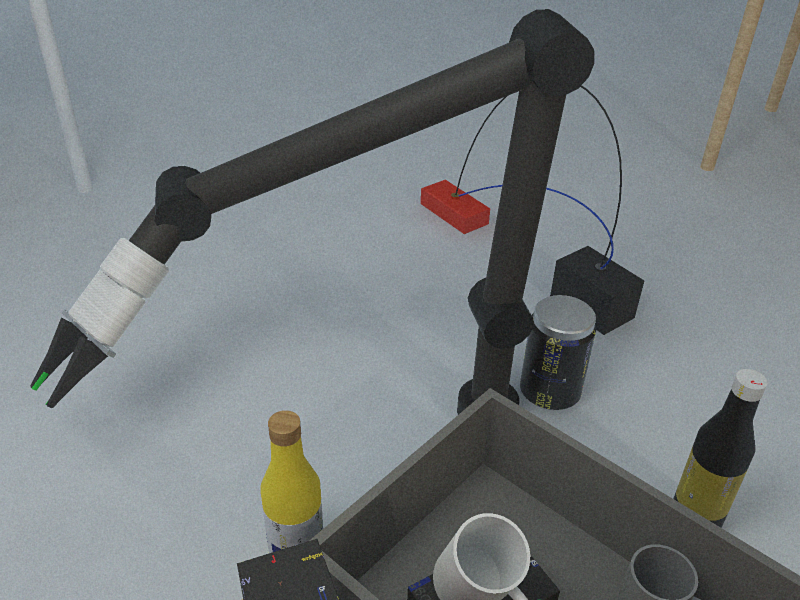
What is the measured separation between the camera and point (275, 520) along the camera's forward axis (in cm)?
78.5

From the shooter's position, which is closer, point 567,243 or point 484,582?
point 484,582

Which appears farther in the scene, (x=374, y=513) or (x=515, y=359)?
(x=515, y=359)

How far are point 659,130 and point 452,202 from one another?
0.624 meters

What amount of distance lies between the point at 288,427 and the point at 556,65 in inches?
16.51

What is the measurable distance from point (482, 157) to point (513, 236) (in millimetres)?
815

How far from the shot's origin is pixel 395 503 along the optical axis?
85.1 centimetres

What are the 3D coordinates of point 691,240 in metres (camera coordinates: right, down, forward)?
(0.522, -0.107, 1.417)

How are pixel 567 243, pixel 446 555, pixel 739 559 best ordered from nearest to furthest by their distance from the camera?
pixel 446 555 → pixel 739 559 → pixel 567 243

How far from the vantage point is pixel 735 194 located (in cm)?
155.0

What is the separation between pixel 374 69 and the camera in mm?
2009

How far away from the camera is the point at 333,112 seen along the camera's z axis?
71.01 inches

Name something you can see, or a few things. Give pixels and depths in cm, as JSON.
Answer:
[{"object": "bottle", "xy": [289, 487], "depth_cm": 76.3}]

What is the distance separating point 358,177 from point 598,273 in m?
0.571

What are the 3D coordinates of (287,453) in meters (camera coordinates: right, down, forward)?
(-0.106, 0.144, 0.742)

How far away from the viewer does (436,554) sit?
89.1cm

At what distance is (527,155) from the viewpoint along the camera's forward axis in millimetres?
808

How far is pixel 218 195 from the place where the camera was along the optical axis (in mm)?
872
